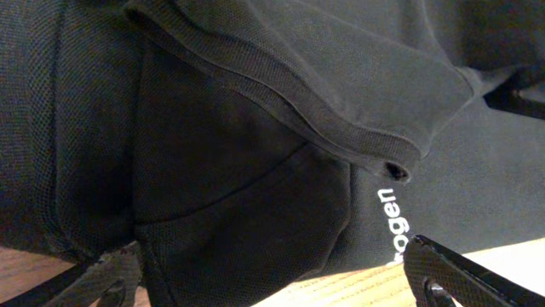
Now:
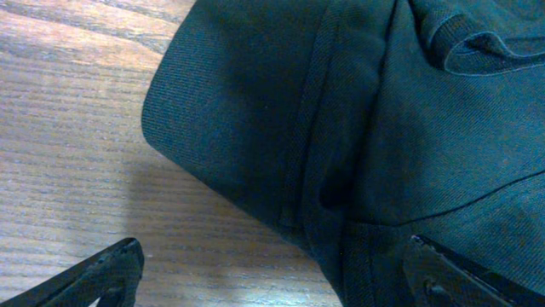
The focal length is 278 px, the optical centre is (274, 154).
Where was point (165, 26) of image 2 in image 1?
out of view
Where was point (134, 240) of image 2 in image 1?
on the gripper
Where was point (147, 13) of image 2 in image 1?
out of view
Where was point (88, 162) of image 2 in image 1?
out of view
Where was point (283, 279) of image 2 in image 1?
hidden
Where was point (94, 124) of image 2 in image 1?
out of view
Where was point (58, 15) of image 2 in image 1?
out of view
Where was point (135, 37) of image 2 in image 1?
out of view
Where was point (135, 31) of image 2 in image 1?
out of view
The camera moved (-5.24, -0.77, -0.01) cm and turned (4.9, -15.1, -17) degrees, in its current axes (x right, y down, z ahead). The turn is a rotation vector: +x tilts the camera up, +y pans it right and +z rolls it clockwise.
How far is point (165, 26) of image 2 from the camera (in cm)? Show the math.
Same point in image 1: out of view, so can't triangulate
Depth by eye ≈ 13.3 cm
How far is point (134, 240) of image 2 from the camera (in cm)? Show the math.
Same point in image 1: it moves with the camera, so can't triangulate
Depth by eye ≈ 9.1 cm
